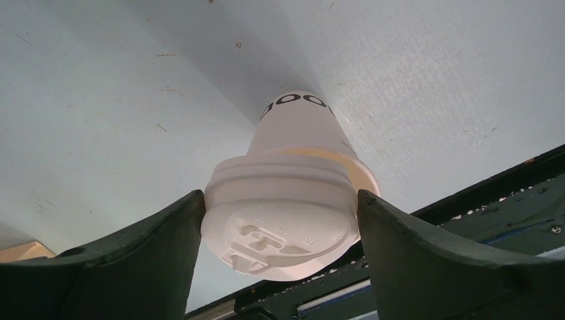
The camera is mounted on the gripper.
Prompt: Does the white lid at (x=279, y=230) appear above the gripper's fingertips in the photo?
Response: No.

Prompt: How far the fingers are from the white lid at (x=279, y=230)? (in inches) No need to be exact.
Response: 1 in.

